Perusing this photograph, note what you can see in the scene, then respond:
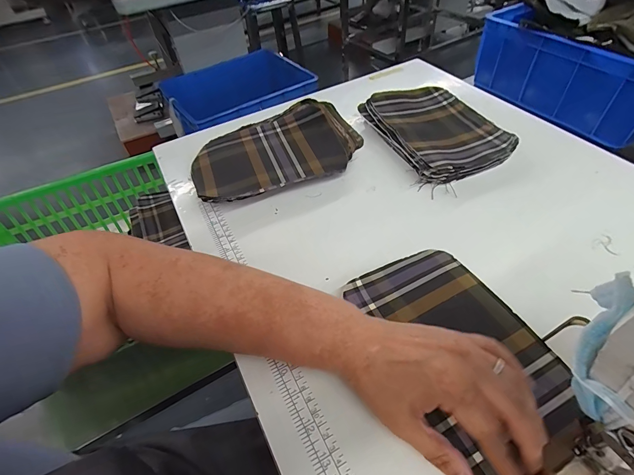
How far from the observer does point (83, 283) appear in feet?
0.796

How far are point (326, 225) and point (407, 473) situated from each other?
0.252m

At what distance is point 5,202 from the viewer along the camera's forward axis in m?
0.623

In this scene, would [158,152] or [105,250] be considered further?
[158,152]

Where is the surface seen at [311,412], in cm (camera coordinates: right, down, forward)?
(-0.5, 14.0, 27.0)

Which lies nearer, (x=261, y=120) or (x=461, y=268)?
(x=461, y=268)

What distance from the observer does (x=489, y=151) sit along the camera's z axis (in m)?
0.436

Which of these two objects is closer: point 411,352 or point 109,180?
point 411,352

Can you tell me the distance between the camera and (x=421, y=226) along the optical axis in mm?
394

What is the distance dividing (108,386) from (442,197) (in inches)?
23.67

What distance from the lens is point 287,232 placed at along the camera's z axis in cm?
40.4

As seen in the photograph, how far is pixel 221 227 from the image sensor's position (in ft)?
1.363

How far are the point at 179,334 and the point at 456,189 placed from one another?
0.352 m

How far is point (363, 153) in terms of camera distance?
0.488m

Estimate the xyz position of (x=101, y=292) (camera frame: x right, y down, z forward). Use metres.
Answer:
(-0.160, 0.041, 0.251)

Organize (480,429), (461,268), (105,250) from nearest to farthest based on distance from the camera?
(480,429) < (105,250) < (461,268)

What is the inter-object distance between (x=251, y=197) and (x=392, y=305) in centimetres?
22.1

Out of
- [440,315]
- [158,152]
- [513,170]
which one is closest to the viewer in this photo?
[440,315]

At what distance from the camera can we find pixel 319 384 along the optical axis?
0.929ft

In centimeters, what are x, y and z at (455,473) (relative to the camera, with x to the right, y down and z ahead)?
(9.2, 15.7, 22.5)

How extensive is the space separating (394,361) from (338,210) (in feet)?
0.707

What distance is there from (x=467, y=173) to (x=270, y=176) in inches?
9.84

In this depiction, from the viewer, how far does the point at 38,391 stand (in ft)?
0.786
